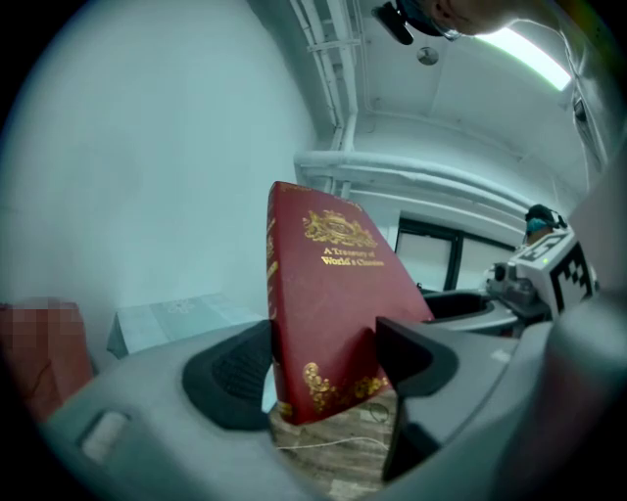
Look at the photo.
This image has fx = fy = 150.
Q: Can you measure pixel (224, 130) to the book seen at (333, 303)? Write 'can't see it' for anything that's not in the picture.
A: 1.052 m
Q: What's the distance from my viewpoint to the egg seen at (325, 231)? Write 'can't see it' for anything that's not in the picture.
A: can't see it
